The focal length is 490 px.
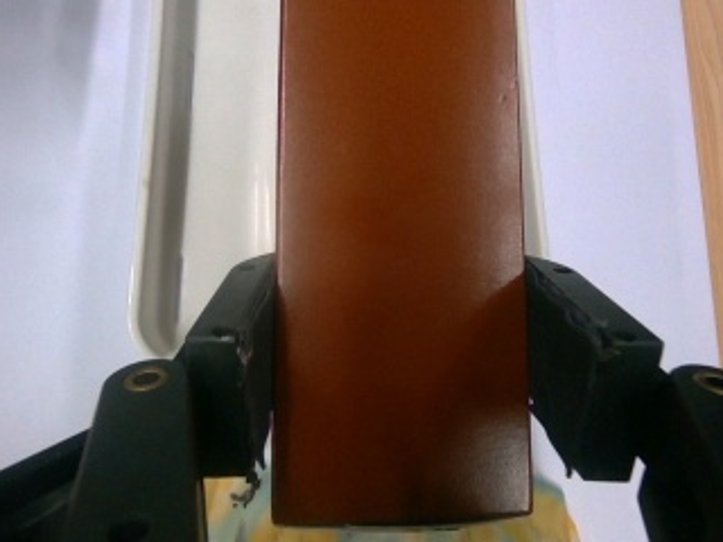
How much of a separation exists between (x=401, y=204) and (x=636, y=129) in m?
0.323

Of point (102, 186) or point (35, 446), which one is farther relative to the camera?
point (102, 186)

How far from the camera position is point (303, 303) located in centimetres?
8.5

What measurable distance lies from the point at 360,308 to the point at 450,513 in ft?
0.124

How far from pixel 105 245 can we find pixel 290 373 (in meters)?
0.200

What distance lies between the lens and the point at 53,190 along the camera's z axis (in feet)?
0.795

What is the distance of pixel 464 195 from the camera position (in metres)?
0.089

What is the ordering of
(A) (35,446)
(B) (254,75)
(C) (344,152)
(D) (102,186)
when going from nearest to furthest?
(C) (344,152)
(A) (35,446)
(D) (102,186)
(B) (254,75)

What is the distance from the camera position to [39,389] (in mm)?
227

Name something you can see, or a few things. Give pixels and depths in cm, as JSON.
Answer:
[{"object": "tray", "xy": [168, 202], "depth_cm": 24.9}, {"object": "brown box", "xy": [401, 258], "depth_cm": 8.5}]

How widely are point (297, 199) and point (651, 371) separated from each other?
6.1 centimetres

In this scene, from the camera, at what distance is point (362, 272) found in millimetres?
84

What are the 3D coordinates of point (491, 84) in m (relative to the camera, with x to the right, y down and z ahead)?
(0.024, -0.035, 0.093)

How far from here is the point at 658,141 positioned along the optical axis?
0.343m

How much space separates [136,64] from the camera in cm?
26.2

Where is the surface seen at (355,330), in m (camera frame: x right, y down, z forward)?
(-0.001, 0.010, 0.083)

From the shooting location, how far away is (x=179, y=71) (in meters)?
0.260

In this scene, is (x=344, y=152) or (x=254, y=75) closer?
(x=344, y=152)
